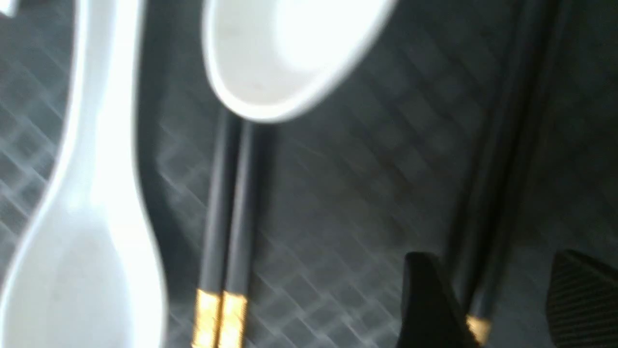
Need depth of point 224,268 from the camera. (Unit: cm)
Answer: 14.3
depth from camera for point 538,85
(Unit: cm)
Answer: 12.3
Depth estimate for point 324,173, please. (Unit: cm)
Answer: 13.2
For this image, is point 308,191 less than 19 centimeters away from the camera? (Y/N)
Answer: Y
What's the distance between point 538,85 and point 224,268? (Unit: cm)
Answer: 10.9
